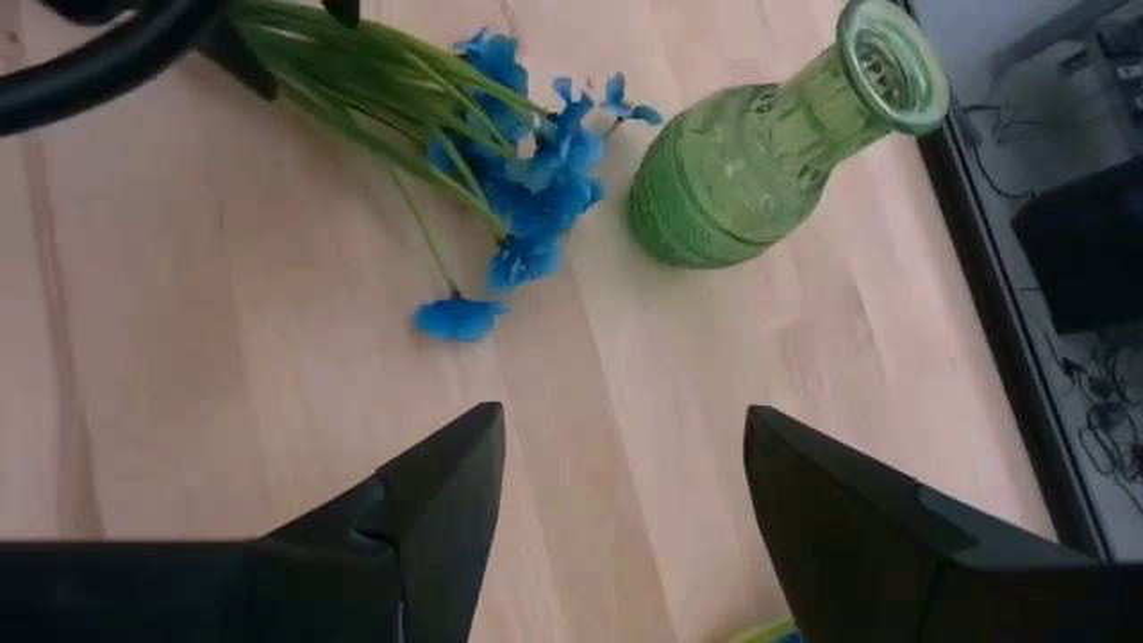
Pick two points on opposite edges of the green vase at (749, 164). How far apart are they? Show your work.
True span ≈ 13.5 cm
Edge pixels: (637, 239), (928, 45)
Span in pixels = √((928 − 637)² + (239 − 45)²) = 350 px
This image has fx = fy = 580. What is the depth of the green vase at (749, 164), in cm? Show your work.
Distance from the camera = focal length × true span ÷ span in pixels = 580 × 13.5 ÷ 350 = 22.4 cm
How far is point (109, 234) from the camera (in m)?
0.198
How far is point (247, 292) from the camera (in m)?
0.212
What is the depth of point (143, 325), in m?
0.196
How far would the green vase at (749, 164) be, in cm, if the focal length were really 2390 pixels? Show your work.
Distance from the camera = focal length × true span ÷ span in pixels = 2390 × 13.5 ÷ 350 = 92.2 cm
